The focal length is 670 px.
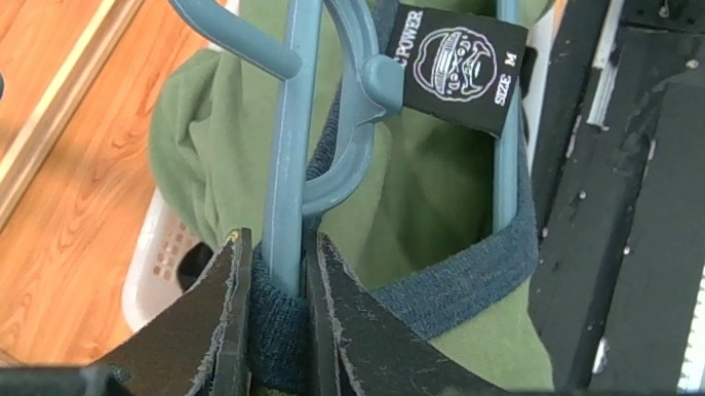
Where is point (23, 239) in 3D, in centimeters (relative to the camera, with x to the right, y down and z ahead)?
(-32.8, 4.2, 63.5)

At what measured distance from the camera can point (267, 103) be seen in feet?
1.322

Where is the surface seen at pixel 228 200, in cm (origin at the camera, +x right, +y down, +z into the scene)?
(-7.5, 0.1, 39.4)

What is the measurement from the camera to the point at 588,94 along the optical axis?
0.598 m

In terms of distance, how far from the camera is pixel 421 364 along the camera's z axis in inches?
3.17

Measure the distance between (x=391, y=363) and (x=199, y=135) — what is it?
0.380m

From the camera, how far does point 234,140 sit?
0.409m

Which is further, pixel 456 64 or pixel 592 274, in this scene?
pixel 592 274

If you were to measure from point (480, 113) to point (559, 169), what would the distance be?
40.9 cm

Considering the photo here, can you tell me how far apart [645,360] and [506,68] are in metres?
0.394

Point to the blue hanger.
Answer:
(298, 38)

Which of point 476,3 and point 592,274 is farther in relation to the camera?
point 592,274

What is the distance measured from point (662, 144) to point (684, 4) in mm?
137

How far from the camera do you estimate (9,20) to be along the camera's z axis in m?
0.741

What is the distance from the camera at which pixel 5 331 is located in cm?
60.4

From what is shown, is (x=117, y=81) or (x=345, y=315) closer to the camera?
(x=345, y=315)

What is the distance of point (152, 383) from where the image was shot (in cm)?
6.9

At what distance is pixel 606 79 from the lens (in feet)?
1.971
